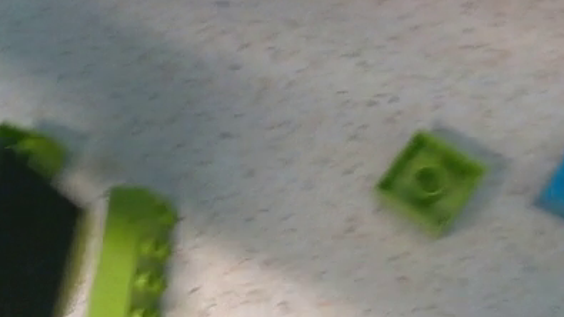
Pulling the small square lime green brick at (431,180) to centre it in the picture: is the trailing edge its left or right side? right
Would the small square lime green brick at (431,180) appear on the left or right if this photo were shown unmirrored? right
